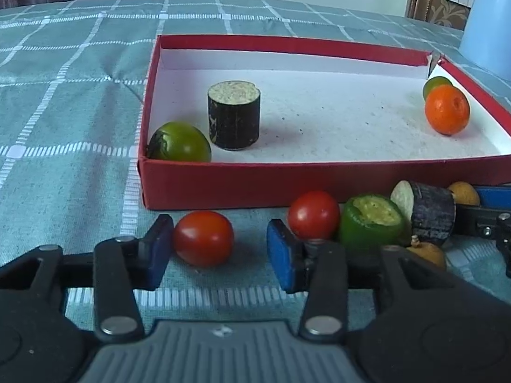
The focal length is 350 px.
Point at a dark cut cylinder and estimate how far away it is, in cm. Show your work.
Pixel: (234, 115)
Endpoints: (234, 80), (234, 150)
Size in the image = 150 − 80 = 70 px
Physical size ≈ 4.6 cm
Depth = focal length × physical size / size in the image = 350 × 4.6 / 70 = 23.0 cm
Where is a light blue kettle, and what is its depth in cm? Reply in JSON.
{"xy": [505, 12], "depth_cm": 40.8}
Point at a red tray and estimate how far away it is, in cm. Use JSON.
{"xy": [325, 184], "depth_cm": 17.7}
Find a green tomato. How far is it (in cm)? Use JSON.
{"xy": [180, 142], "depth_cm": 18.1}
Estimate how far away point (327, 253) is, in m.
0.093
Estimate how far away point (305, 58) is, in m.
0.335
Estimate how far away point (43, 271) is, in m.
0.078
